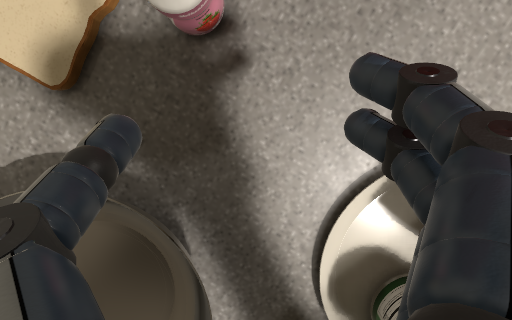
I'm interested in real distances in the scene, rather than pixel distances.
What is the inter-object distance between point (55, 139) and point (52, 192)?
238mm

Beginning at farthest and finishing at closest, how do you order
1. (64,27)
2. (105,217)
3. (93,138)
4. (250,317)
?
(250,317) → (105,217) → (64,27) → (93,138)

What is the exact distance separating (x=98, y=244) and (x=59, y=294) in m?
0.26

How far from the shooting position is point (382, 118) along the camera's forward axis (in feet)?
0.39

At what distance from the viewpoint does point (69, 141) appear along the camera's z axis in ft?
0.94

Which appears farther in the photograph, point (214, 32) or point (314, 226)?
point (314, 226)

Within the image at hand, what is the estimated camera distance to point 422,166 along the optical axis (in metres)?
0.10

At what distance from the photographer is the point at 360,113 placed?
0.410ft

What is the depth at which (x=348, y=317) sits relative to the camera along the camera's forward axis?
0.30 metres

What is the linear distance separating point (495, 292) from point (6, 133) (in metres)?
0.36

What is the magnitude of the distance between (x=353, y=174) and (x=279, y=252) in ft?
0.33

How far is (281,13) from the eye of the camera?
260 mm

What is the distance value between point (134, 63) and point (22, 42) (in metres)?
0.09

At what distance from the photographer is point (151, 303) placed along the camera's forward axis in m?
0.30

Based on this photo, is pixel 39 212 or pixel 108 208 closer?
pixel 39 212

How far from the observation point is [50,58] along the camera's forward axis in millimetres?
260

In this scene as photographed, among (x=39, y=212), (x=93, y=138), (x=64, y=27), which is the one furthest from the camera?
(x=64, y=27)

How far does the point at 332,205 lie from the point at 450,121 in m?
0.22

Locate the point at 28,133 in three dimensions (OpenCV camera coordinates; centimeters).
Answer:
(-20.8, -2.4, 28.5)

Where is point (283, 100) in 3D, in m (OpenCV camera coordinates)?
(0.024, -0.052, 0.273)

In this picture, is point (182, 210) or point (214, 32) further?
point (182, 210)

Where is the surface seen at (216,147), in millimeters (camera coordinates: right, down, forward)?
(-36, -11, 282)

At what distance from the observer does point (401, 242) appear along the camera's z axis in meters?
0.28
